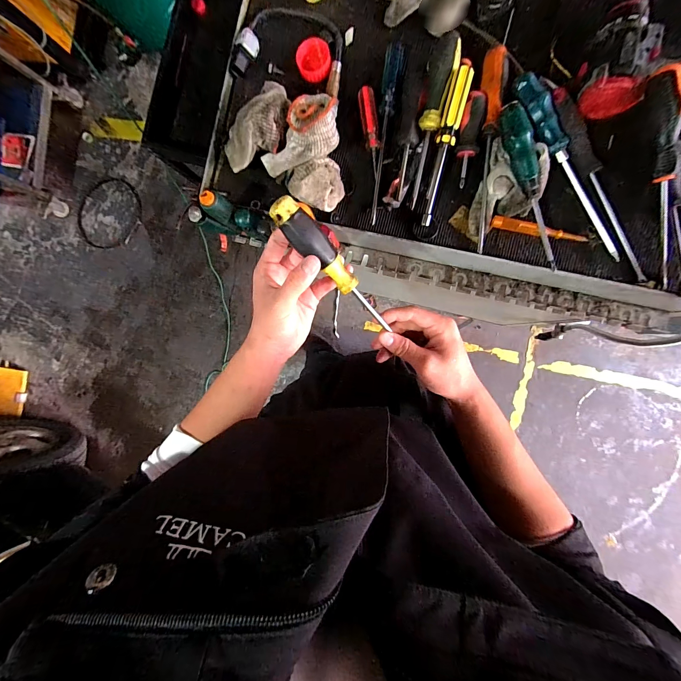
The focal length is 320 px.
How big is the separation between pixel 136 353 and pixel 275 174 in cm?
155.9

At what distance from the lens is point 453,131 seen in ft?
1.29

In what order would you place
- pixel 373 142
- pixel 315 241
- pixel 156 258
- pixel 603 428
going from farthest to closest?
pixel 156 258 > pixel 603 428 > pixel 373 142 > pixel 315 241

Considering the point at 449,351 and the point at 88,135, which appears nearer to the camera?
the point at 449,351

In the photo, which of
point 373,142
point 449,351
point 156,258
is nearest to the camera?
point 449,351

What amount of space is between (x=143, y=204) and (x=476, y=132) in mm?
1735

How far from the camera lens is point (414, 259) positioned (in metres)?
0.49

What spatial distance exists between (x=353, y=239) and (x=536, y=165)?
9.93 inches

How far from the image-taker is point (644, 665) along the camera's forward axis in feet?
0.48

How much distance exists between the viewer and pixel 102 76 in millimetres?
1591

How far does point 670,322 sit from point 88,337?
2148mm

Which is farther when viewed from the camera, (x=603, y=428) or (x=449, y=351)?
(x=603, y=428)

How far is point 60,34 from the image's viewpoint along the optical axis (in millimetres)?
1425

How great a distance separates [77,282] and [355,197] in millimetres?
1912

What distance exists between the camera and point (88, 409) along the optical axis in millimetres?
1664

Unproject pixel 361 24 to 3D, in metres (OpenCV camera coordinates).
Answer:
(0.029, -0.439, 0.442)

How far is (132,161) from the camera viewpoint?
1.64 meters

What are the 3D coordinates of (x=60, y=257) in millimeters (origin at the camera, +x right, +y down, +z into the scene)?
(-1495, -441, 1700)

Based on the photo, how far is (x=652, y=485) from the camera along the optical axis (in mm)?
1303

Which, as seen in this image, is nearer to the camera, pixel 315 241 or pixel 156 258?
pixel 315 241

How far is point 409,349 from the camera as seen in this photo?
0.35m

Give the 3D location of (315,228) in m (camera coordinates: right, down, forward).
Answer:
(-0.023, -0.104, 0.295)

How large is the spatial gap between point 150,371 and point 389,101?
5.412 feet
